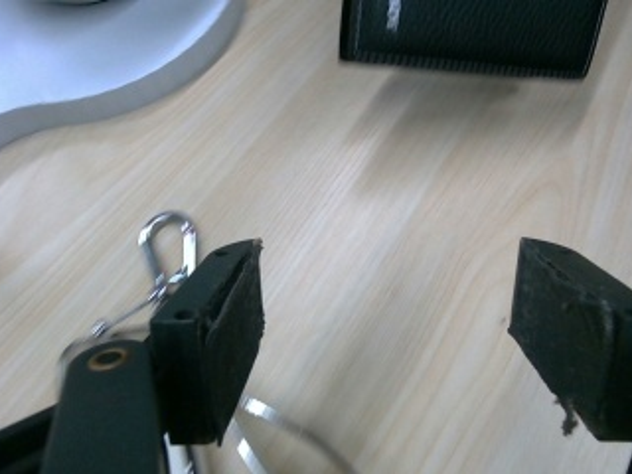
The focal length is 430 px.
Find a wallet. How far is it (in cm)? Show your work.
Position in the image: (492, 36)
Edge pixels: (340, 39), (595, 39)
Size in the image = 595 − 340 = 255 px
Actual size ≈ 10.0 cm
Distance from the camera = focal length × actual size ÷ size in the image = 430 × 10.0 ÷ 255 = 16.9 cm
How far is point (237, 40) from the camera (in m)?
0.232
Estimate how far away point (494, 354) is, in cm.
16.3
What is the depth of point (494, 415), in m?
0.154
